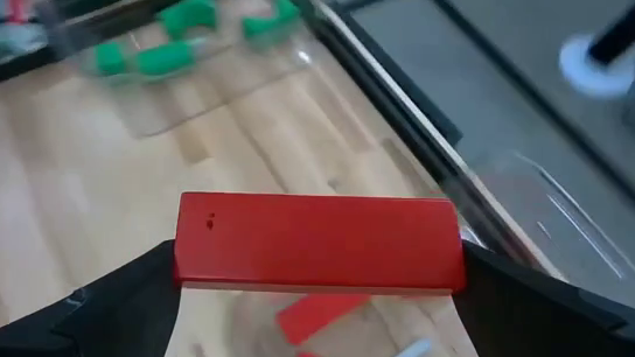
Q1. To put the green block @ (x=192, y=13) dead centre, is aiming the camera a bit more to the right the correct fix?
A1. No

Q2. Suppose a grasp at the current spot misses the green block @ (x=192, y=13). Seen from the camera, which side of the green block @ (x=192, y=13) did the empty grasp land on, right or left?
A2. Right

Q3. If objects were handed over in order from the top of the image to the bottom, which of the red block @ (x=259, y=240) or the green block @ (x=192, y=13) would be handed over first?
A3. The green block

